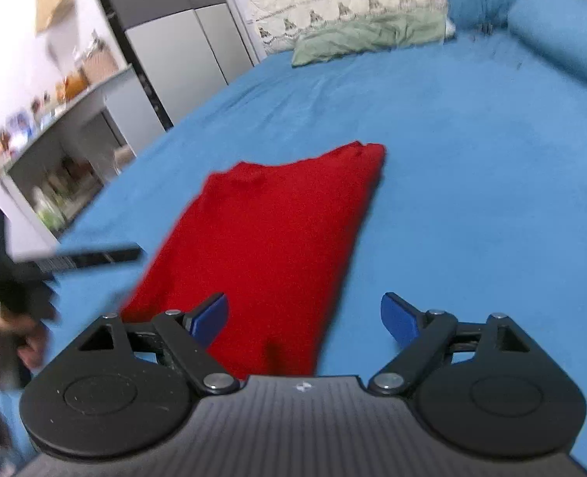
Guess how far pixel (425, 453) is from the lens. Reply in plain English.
Roughly 1.4 inches from the viewpoint.
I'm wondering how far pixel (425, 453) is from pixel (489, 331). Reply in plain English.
Somewhere around 2.2 inches.
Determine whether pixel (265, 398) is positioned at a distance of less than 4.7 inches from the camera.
yes
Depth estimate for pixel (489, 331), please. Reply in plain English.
The depth is 2.9 inches.
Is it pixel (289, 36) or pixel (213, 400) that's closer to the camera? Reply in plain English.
The nearer one is pixel (213, 400).
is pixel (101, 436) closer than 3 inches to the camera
yes
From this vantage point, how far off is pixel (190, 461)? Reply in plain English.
I'd say 1.4 inches.
